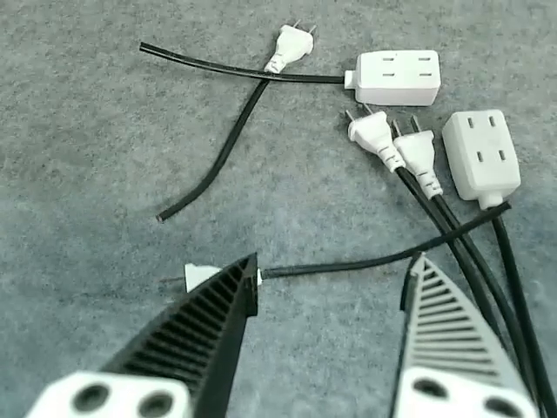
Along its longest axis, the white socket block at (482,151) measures 6 centimetres.
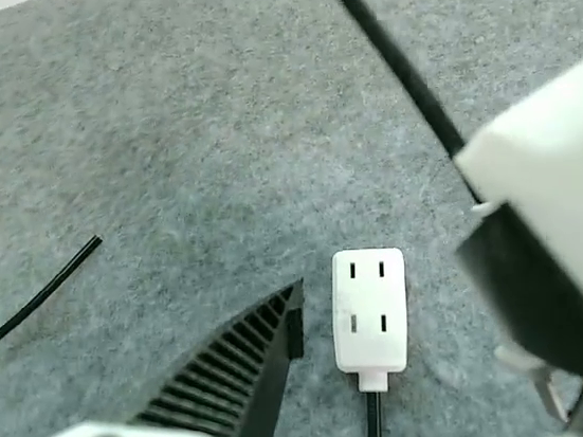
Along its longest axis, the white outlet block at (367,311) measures 6 centimetres.
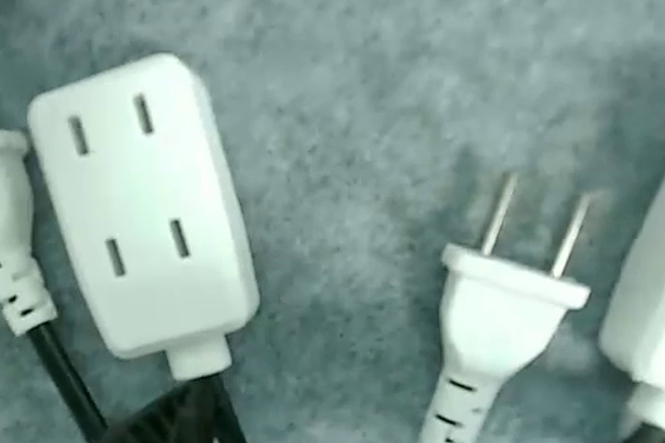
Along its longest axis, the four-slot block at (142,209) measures 6 centimetres.
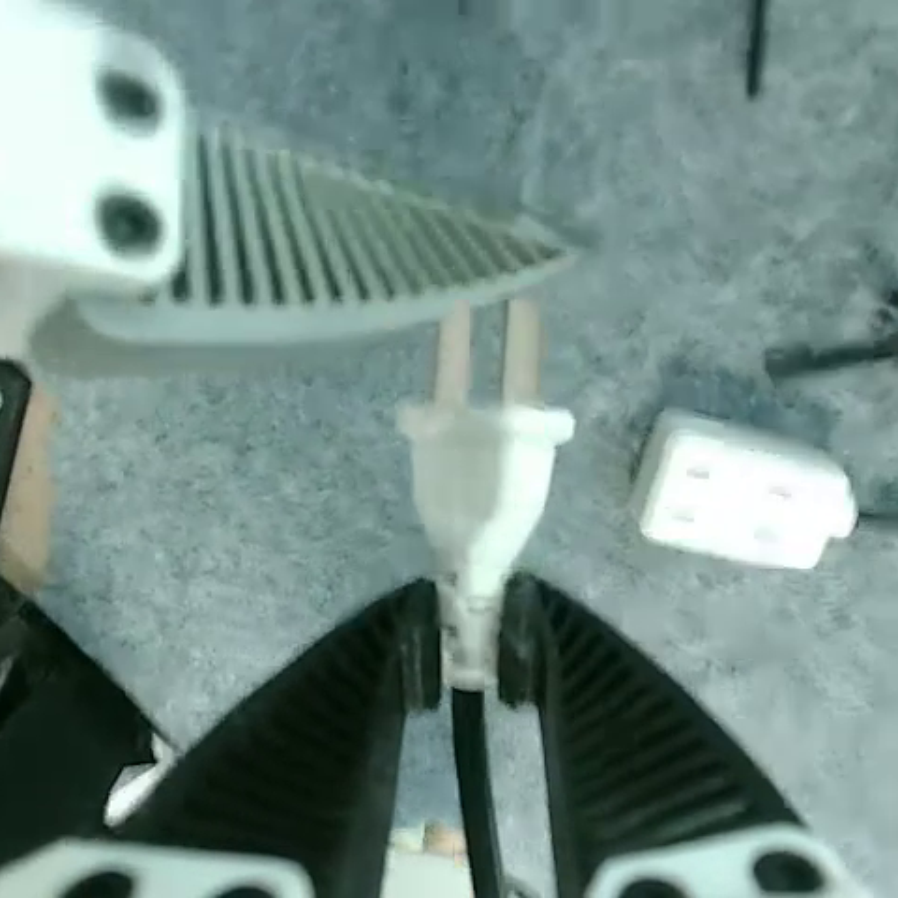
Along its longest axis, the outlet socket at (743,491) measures 6 centimetres.
